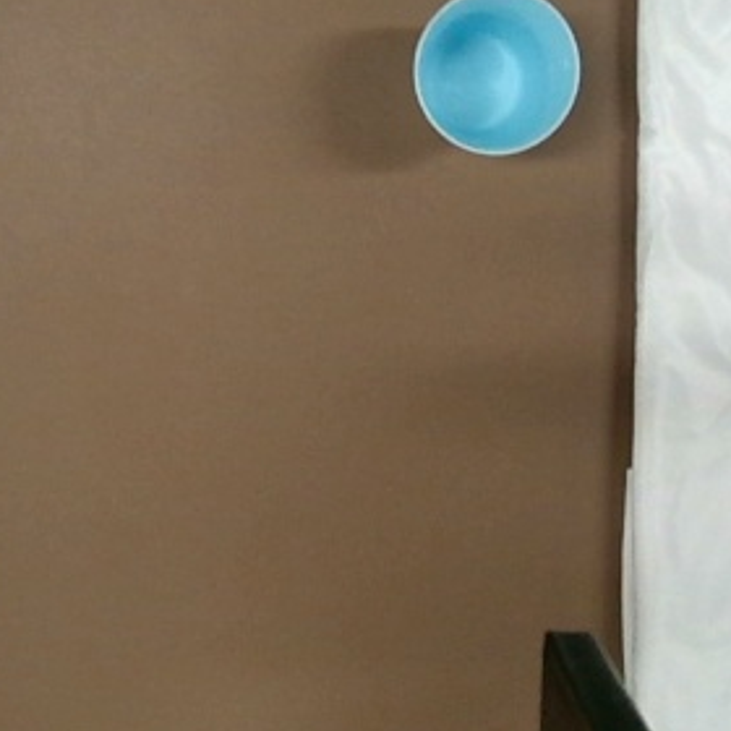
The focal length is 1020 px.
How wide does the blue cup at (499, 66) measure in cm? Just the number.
8.9
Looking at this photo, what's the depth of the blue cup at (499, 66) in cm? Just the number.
54.3
